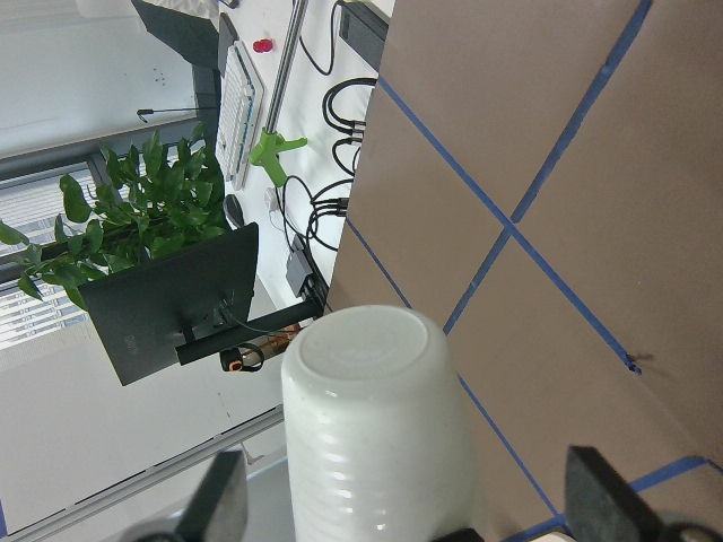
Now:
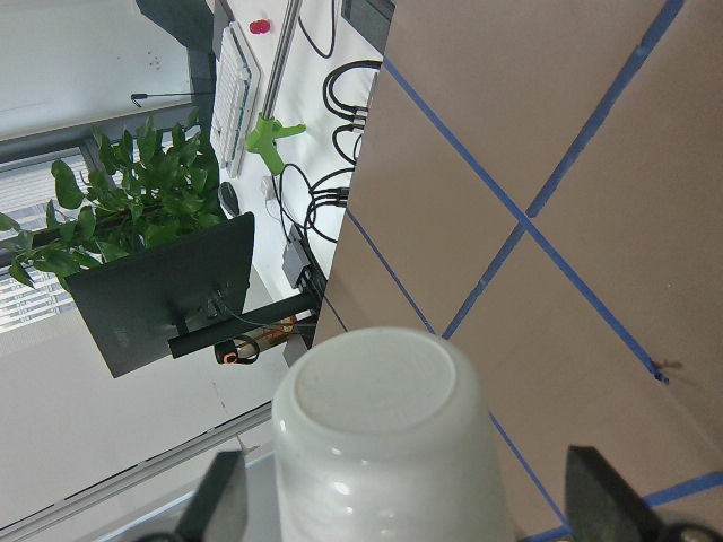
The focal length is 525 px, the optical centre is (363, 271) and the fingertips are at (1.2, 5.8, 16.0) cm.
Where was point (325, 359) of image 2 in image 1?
[324, 329]
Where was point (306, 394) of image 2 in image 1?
[308, 354]
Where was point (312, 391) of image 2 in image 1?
[313, 352]
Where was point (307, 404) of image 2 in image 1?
[310, 361]
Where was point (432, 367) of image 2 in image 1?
[409, 332]
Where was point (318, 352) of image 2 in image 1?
[317, 325]
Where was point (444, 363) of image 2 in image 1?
[419, 328]
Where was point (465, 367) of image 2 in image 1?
[436, 332]
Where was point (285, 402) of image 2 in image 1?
[292, 360]
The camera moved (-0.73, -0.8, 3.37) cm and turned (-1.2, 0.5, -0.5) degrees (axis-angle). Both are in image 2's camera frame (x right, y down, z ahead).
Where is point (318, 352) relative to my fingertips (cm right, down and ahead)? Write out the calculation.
Match in image 1: (317, 325)
Lens distortion: small
Without the rotation = (317, 325) rotated by (1.2, -0.5, 0.5) degrees = (312, 314)
Disparity in y = 314 - 352 = -38 px
Pixels from centre = 314 - 271 = 43 px
Depth = (focal length · move down - pixels from centre · move ahead) / disparity = (525 · (-0.8) - 43 · 3.37) / (-38) = (-420 - 144.91) / (-38) = -564.91 / (-38) = 14.9 cm
Right of the camera = (x - centre x) · depth / focal length = (318 - 363) · 14.9 / 525 = -1.3 cm
Down from the camera = (y - centre y) · depth / focal length = (352 - 271) · 14.9 / 525 = 2.3 cm
Offset = (right, down, depth) - fingertips = (-1.3, 2.3, 14.9) - (1.2, 5.8, 16.0) = (-2.5, -3.5, -1.1) cm
Is that point where the fingertips would close? no
